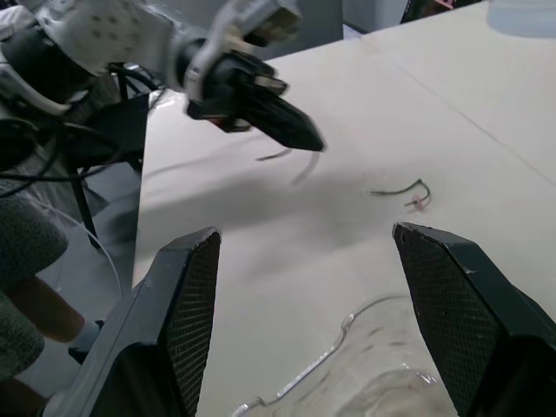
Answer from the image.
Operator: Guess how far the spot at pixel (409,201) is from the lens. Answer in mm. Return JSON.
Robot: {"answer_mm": 321}
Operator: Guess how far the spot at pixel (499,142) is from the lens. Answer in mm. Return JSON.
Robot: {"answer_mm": 358}
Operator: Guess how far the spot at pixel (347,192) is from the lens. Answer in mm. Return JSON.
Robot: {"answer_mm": 346}
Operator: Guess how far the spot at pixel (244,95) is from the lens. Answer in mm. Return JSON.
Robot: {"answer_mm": 260}
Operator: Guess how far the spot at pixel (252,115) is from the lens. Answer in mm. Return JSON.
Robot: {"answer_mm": 267}
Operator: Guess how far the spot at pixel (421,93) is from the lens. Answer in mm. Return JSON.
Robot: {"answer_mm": 455}
